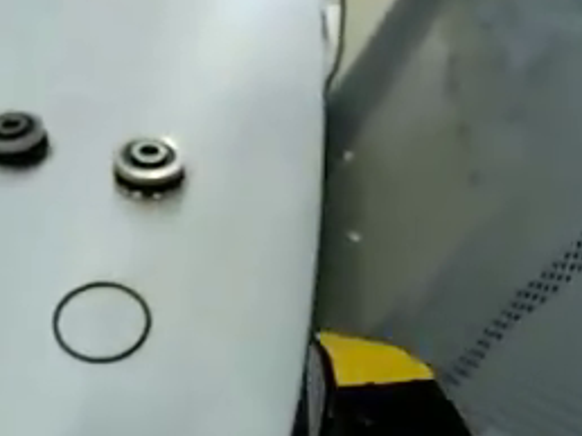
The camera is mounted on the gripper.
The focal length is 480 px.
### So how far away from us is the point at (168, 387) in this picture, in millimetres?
Its depth is about 188 millimetres.

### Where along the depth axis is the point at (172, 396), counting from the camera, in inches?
That's 7.3 inches.

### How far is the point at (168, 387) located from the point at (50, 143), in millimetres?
I'd say 184 millimetres.

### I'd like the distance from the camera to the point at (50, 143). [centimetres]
27.9 centimetres from the camera.

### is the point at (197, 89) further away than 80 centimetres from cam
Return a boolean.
false

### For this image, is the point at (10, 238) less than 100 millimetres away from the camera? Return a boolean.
false

